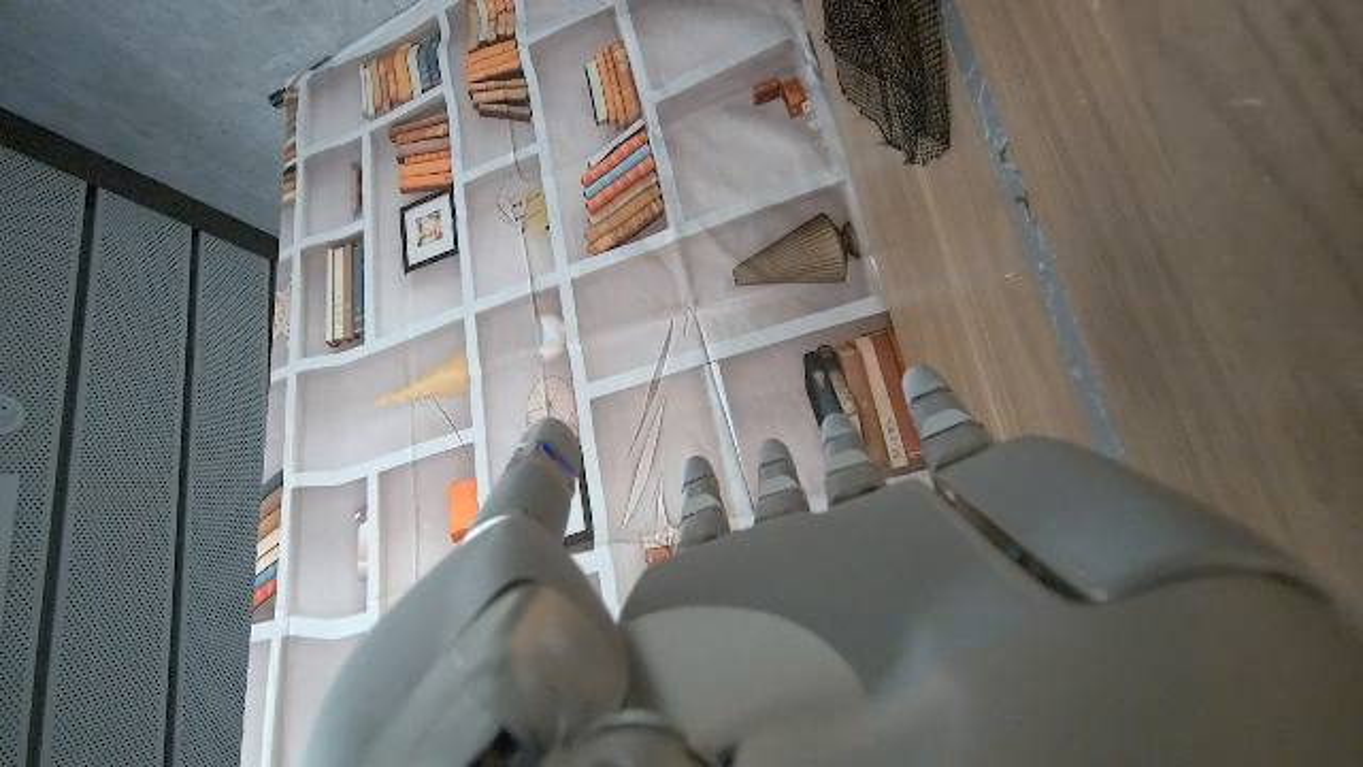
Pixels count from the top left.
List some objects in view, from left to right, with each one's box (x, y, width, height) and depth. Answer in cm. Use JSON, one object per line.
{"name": "bookshelf print backdrop", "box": [243, 0, 645, 765], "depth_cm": 65.6}
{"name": "black mesh bag", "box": [822, 0, 128, 164], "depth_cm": 31.6}

